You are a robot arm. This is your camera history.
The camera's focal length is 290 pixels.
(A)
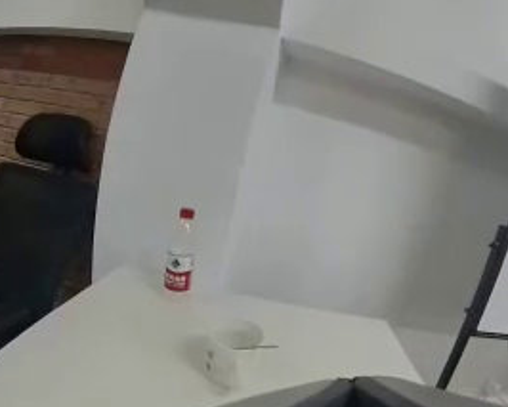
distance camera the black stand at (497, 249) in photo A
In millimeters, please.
approx. 543 millimetres

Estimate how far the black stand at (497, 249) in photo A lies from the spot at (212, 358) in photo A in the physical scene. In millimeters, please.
approx. 697 millimetres

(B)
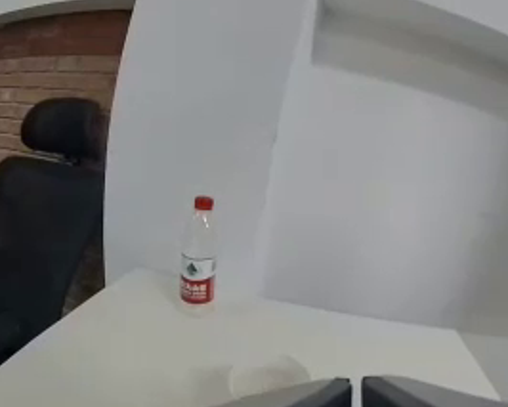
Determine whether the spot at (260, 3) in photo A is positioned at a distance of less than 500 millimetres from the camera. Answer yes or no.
no

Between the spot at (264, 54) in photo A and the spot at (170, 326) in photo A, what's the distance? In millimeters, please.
approx. 661 millimetres

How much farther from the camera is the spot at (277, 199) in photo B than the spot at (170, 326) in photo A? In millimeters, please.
129 millimetres

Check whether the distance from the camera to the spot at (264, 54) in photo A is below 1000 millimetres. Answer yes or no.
yes

